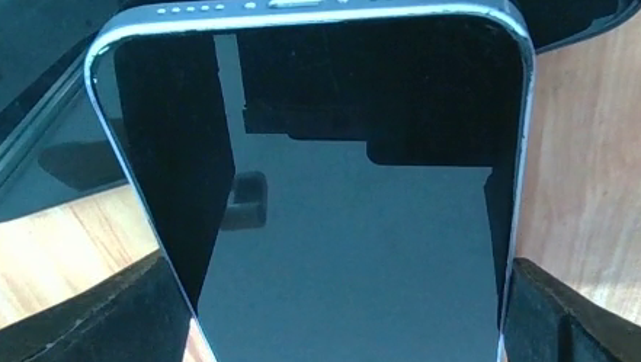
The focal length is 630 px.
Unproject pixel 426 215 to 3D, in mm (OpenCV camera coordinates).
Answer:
(20, 6, 114)

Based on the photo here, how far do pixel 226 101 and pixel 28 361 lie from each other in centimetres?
4.6

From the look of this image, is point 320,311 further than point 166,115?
Yes

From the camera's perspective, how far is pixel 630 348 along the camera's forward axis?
0.083 metres

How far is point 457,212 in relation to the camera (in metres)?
0.113

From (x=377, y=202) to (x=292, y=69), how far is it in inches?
1.21

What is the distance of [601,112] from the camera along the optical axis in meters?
0.119

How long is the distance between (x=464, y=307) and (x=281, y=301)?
0.039 meters

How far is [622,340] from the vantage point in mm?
87

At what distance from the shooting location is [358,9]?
89mm

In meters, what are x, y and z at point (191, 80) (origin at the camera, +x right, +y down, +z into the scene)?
(-0.020, -0.015, 0.098)

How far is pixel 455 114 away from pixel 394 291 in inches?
1.83

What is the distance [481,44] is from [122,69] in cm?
5.4

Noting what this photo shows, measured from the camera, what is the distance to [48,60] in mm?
112

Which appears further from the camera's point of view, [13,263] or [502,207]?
[13,263]

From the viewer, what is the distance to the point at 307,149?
10.6cm

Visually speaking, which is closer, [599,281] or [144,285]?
[144,285]

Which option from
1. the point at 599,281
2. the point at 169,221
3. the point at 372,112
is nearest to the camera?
the point at 372,112

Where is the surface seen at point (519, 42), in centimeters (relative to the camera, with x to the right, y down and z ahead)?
(2.9, -2.0, 8.8)

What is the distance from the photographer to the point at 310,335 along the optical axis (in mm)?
142

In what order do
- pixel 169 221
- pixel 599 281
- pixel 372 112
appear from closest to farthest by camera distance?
1. pixel 372 112
2. pixel 169 221
3. pixel 599 281

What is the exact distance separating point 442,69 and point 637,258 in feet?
0.277

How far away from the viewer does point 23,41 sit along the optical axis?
0.361ft
